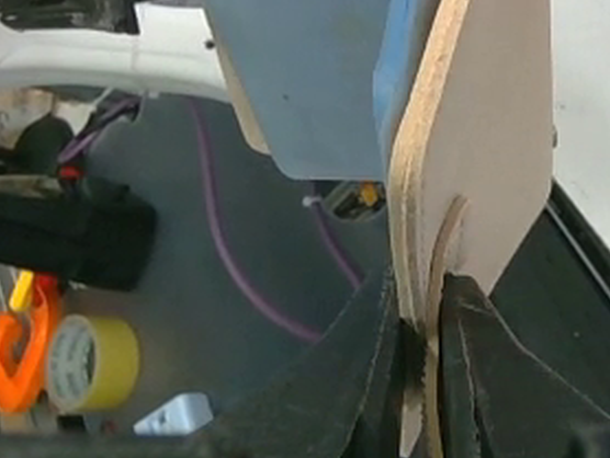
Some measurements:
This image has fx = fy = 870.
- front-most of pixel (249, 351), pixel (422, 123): pixel (422, 123)
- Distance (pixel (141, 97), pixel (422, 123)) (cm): 81.5
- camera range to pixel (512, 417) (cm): 8.2
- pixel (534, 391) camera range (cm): 8.9
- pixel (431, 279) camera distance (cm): 13.1
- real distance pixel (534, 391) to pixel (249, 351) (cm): 66.7
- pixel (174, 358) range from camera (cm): 81.1
